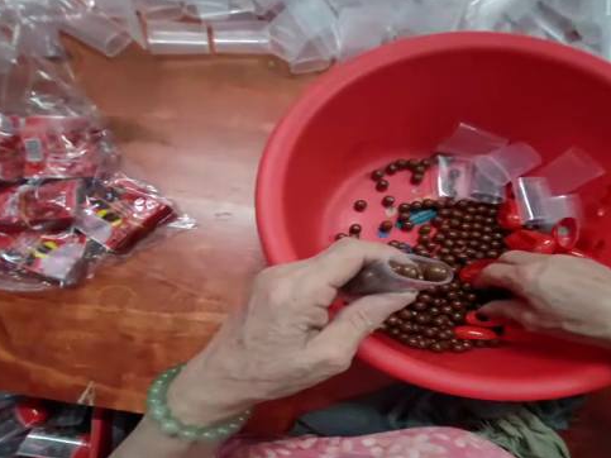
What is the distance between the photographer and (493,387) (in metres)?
0.214

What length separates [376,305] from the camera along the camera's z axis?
0.612ft

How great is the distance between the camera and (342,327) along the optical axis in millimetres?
178

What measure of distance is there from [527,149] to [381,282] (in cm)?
28.4

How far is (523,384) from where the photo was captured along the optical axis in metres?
0.217

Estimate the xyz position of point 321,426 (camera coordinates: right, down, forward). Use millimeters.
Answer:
(13, 214, 299)

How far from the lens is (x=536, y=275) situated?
0.836 ft

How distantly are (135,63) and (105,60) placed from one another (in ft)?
0.084

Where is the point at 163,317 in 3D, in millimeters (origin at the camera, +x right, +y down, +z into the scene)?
(-121, 101, 338)

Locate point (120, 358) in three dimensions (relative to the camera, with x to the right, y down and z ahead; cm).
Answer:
(-15.5, 14.3, 32.3)

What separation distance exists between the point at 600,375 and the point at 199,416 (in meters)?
0.242

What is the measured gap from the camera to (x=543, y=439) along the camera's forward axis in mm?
285

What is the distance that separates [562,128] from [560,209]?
8.8 cm

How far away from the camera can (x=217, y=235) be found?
369 mm

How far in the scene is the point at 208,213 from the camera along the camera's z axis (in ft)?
1.239

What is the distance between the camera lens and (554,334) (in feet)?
0.792

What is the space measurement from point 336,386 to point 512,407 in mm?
143
